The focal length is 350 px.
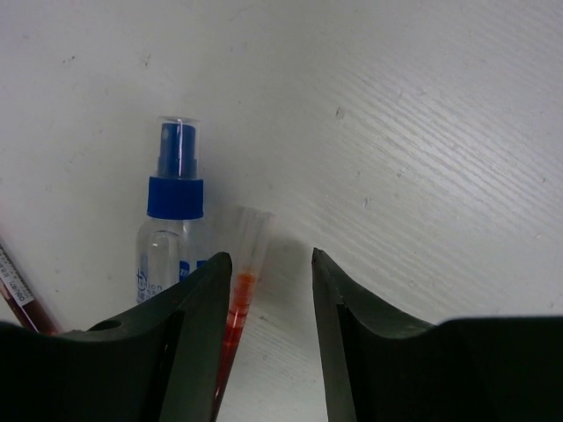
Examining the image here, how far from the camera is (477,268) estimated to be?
161 millimetres

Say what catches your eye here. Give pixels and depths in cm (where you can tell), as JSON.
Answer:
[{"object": "clear blue-capped bottle", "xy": [171, 220]}, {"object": "thin red pen", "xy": [239, 264], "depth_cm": 16.3}]

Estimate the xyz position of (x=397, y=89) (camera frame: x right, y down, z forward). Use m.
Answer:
(0.049, -0.054, 0.150)

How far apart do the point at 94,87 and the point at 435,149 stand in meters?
0.154

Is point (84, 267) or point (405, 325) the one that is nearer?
point (405, 325)

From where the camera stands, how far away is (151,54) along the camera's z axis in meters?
0.151

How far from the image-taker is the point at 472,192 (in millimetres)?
155

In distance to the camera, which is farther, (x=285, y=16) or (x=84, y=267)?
(x=84, y=267)

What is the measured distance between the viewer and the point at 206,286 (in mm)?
102

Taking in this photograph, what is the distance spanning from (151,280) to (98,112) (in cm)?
8.1

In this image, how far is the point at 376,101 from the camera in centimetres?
15.1

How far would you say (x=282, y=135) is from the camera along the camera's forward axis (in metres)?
0.155

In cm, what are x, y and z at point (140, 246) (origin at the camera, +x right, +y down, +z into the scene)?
(-5.8, 1.4, 14.2)

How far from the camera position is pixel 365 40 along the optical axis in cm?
14.7

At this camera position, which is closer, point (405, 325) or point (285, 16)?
point (405, 325)

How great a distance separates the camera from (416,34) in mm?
146

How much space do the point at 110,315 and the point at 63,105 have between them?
0.335 feet

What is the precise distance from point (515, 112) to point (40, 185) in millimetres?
217
